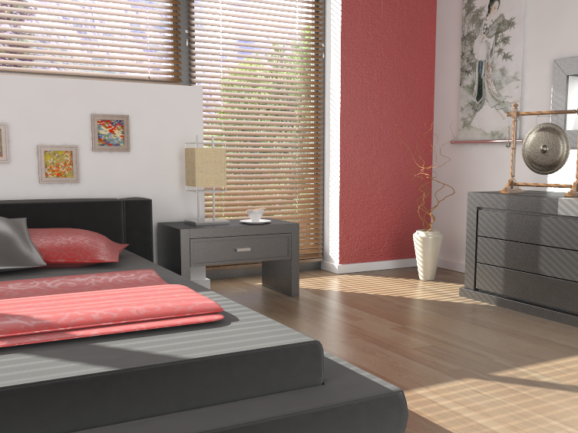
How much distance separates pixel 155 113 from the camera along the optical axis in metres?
3.91

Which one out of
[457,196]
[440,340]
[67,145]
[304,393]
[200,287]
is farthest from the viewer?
[457,196]

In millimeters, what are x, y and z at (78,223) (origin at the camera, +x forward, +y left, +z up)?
(3575, 1083, -37)

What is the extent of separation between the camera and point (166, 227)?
377cm

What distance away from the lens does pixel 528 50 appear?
4.13m

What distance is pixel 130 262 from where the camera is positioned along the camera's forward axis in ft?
10.5

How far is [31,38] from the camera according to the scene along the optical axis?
3838 millimetres

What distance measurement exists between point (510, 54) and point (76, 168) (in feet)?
8.80

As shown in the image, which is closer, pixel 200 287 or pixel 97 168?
pixel 200 287

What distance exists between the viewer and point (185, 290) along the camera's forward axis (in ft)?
7.47

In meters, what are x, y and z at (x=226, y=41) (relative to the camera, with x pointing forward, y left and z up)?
(4.37, 0.39, 1.10)

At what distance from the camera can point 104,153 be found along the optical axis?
3796 mm

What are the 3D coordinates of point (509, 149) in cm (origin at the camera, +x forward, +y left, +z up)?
(429, -140, 43)

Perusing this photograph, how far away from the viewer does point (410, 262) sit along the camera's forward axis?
4.93 m

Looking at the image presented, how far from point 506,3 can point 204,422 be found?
3.59 metres

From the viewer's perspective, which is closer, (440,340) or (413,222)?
(440,340)

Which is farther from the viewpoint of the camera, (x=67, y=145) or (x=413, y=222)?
(x=413, y=222)

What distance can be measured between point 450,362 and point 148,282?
47.5 inches

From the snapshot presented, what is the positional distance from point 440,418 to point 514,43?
2.89 meters

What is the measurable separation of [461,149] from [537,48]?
0.88 metres

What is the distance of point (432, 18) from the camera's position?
486cm

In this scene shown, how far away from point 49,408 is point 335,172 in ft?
10.9

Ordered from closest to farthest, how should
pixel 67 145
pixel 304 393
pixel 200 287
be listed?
pixel 304 393 → pixel 200 287 → pixel 67 145
